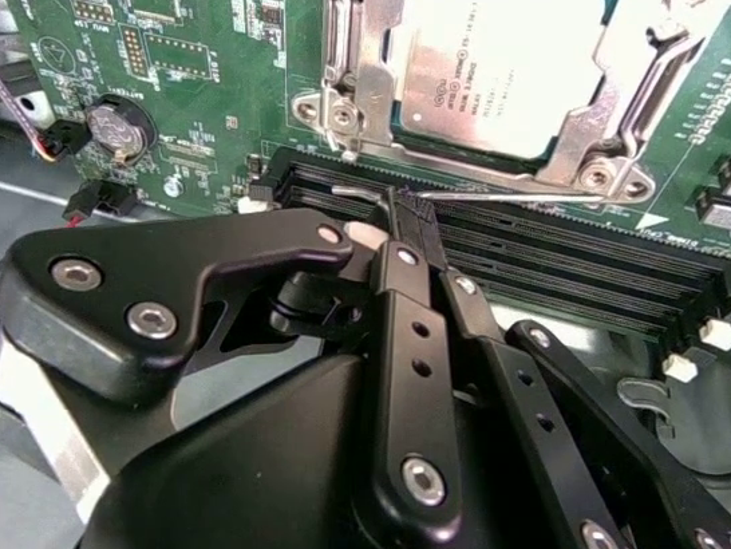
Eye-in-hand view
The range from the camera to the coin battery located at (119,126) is 17 centimeters.
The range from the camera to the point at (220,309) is 10 centimeters.
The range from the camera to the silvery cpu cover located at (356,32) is 13 centimeters.
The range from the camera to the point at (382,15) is 12 centimeters.
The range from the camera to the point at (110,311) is 7 centimeters.
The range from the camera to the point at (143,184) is 20 centimeters.
